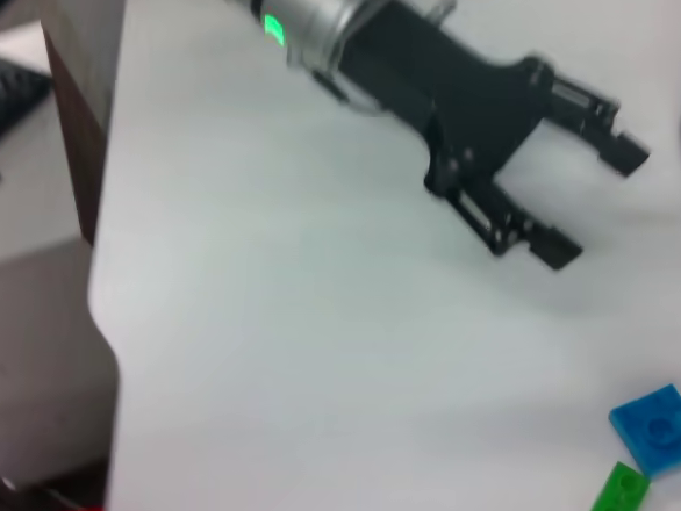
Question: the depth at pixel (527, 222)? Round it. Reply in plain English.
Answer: The range from the camera to pixel (527, 222) is 31 cm.

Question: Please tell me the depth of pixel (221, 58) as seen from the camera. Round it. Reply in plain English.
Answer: The camera's distance to pixel (221, 58) comes out to 50 cm.

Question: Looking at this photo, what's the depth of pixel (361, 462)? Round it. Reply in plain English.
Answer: Seen from the camera, pixel (361, 462) lies at a depth of 33 cm.

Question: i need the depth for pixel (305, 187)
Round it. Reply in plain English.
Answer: Pixel (305, 187) lies at roughly 42 cm from the camera.

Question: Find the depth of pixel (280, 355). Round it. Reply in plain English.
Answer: Pixel (280, 355) sits 37 cm from the camera.

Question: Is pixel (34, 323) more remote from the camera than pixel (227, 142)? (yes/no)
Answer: Yes

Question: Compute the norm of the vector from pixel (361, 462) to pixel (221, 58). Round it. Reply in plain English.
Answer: Pixel (361, 462) and pixel (221, 58) are 31 cm apart.

